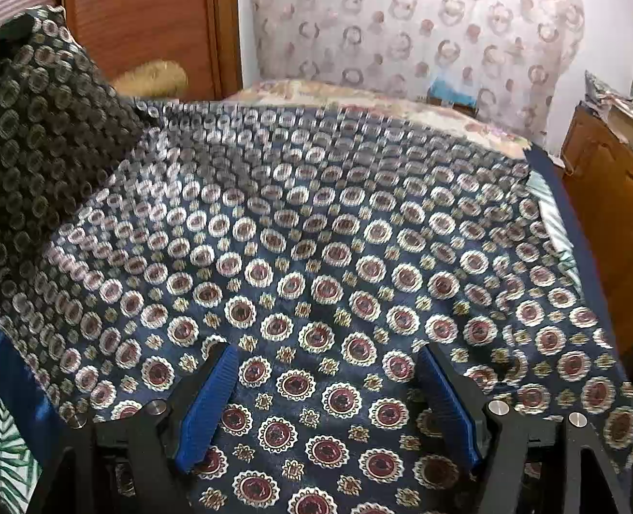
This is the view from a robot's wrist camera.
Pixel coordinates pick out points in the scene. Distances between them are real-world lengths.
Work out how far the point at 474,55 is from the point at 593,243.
Around 1.32 m
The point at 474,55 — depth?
Around 1.44 m
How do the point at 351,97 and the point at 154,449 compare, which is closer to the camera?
The point at 154,449
